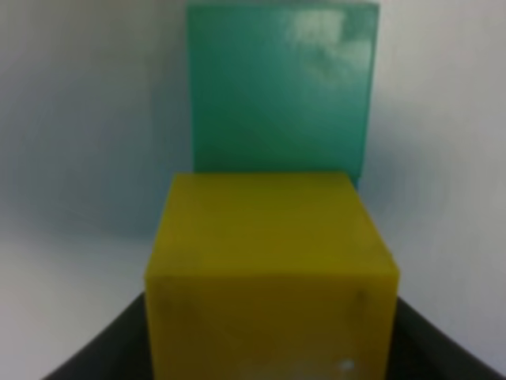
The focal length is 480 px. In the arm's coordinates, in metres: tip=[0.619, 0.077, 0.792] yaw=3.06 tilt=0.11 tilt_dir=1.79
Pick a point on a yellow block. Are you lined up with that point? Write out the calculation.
Yellow block: at (273, 273)
Going straight down, the gripper lands at: (260, 206)
Gap right in the picture ≈ 0.000 m
Gap up in the picture ≈ 0.029 m (measured parallel to the ground, though from here the point appears below the landing spot)
Picture right, in the arm's axes = (cos(yaw), sin(yaw)) = (cos(3.06), sin(3.06)) = (-0.997, 0.082)
Picture up, in the arm's axes = (-sin(yaw), cos(yaw)) = (-0.082, -0.997)
Move = gap right · picture right + gap up · picture up = 0.000 · (-0.997, 0.082) + 0.029 · (-0.082, -0.997) = (-0.002, -0.029) m
Goal = tip + move = (0.619, 0.077) + (-0.002, -0.029) = (0.617, 0.048) m
Length of the move = √((-0.002)² + (-0.029)²) = 0.029 m
Lined up (within 0.02 m)? 0.029 ≥ 0.02, so no
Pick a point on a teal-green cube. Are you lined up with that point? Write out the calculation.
Teal-green cube: at (281, 73)
Going straight down, the gripper lands at: (260, 206)
Gap right in the picture ≈ 0.003 m
Gap up in the picture ≈ 0.055 m
Picture right, in the arm's axes = (cos(yaw), sin(yaw)) = (cos(3.06), sin(3.06)) = (-0.997, 0.082)
Picture up, in the arm's axes = (-sin(yaw), cos(yaw)) = (-0.082, -0.997)
Move = gap right · picture right + gap up · picture up = 0.003 · (-0.997, 0.082) + 0.055 · (-0.082, -0.997) = (-0.008, -0.055) m
Goal = tip + move = (0.619, 0.077) + (-0.008, -0.055) = (0.611, 0.022) m
Length of the move = √((-0.008)² + (-0.055)²) = 0.056 m
Lined up (within 0.02 m)? 0.056 ≥ 0.02, so no
